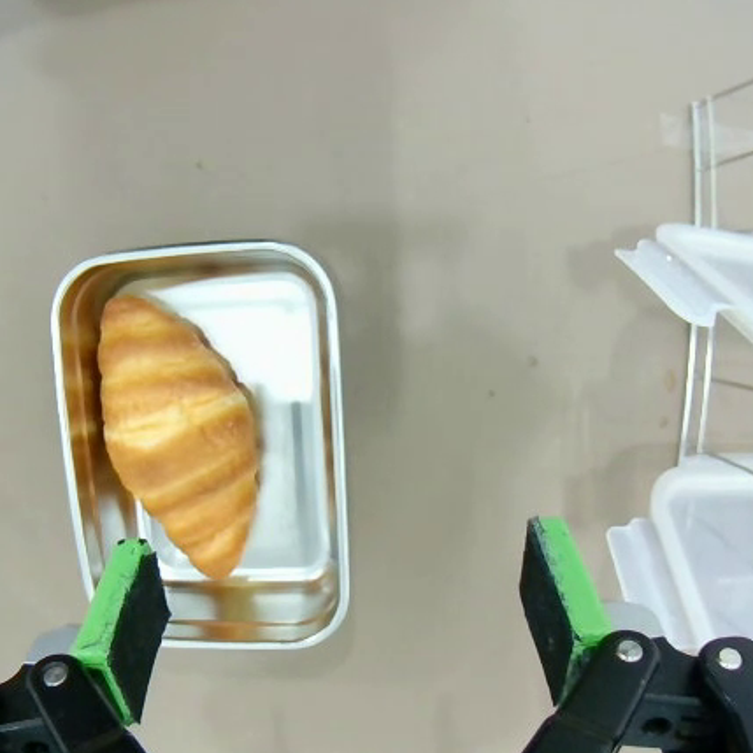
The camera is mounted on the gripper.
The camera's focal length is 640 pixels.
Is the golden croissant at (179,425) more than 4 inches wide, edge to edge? No.
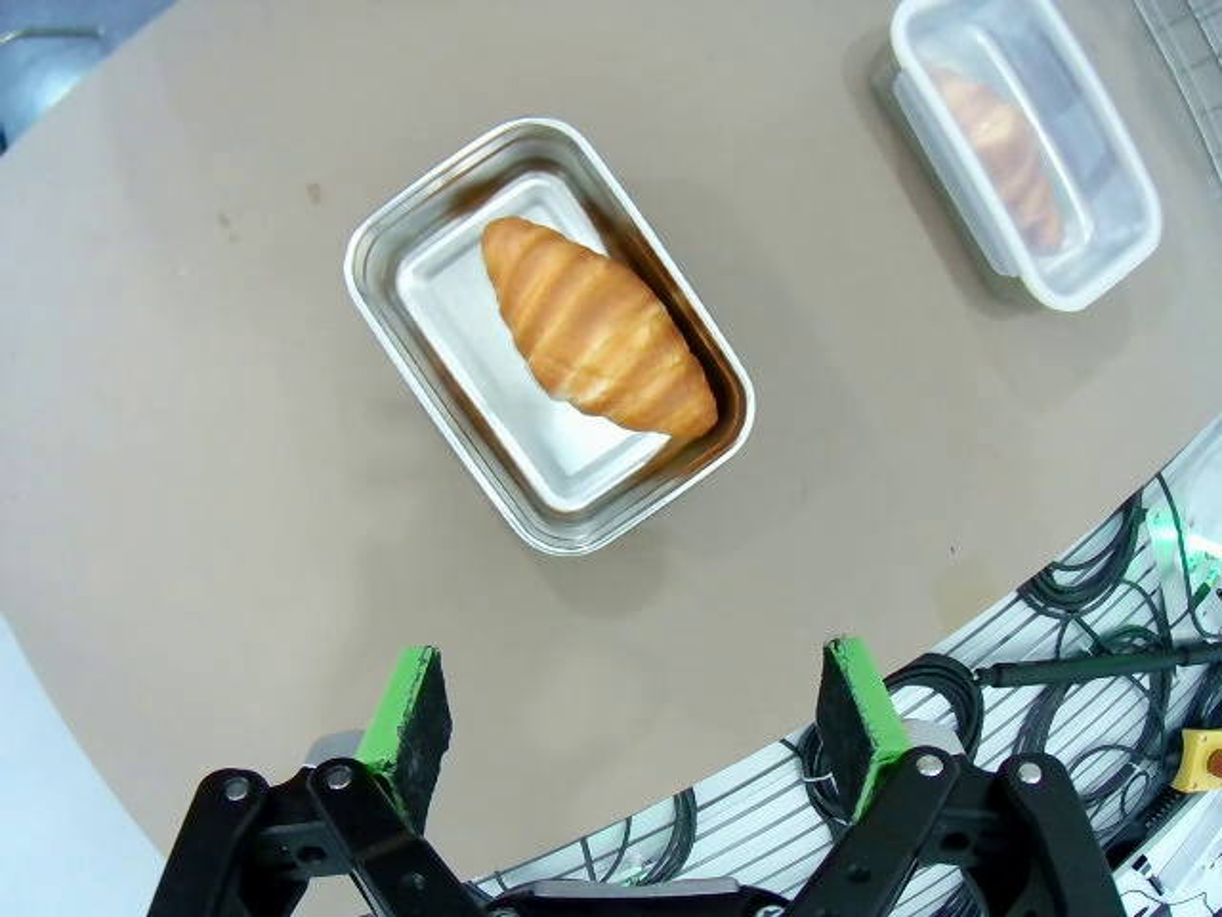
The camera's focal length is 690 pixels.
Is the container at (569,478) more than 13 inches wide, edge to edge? No.
